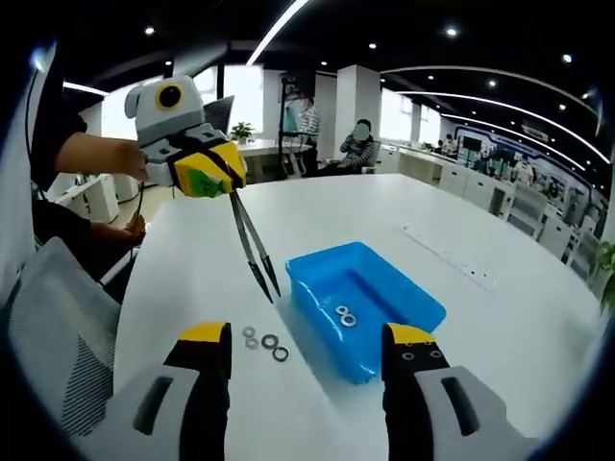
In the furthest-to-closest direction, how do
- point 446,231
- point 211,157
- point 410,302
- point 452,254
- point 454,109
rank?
point 454,109
point 446,231
point 452,254
point 410,302
point 211,157

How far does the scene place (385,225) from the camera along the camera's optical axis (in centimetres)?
46.3

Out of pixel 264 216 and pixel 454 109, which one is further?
pixel 454 109

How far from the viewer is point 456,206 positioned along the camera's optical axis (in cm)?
63.8

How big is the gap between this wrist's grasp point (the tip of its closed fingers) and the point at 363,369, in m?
0.06

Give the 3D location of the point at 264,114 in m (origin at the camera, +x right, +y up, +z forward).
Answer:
(-0.935, 2.541, 3.703)

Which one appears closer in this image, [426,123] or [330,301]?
[330,301]

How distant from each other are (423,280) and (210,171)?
1.070 ft

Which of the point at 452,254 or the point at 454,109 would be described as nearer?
the point at 452,254

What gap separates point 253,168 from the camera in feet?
9.44

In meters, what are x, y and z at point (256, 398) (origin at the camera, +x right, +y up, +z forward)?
(-0.049, -0.153, 0.139)

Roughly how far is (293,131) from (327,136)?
9.820 ft

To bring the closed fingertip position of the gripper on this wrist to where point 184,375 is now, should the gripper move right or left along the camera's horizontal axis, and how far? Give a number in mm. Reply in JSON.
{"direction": "left", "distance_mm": 50}

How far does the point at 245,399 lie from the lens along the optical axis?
13.6cm

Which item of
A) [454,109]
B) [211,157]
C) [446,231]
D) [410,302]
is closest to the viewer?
[211,157]

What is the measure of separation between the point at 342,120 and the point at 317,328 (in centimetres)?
453.8

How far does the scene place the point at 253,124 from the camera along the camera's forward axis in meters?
3.70

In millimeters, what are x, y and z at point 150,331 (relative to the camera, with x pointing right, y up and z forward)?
(-202, -124, 177)

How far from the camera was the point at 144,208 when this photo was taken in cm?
234.0

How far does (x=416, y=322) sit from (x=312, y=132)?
6.910 feet

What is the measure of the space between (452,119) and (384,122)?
3.07m

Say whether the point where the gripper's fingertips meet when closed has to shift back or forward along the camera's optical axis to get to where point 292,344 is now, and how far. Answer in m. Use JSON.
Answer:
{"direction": "forward", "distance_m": 0.073}

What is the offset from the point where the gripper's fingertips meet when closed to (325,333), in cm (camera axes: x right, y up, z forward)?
(1.3, -4.2, 6.7)

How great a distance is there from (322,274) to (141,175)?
271mm

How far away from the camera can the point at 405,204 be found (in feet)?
1.99

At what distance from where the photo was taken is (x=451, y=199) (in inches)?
28.62

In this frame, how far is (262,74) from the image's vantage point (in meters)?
3.24
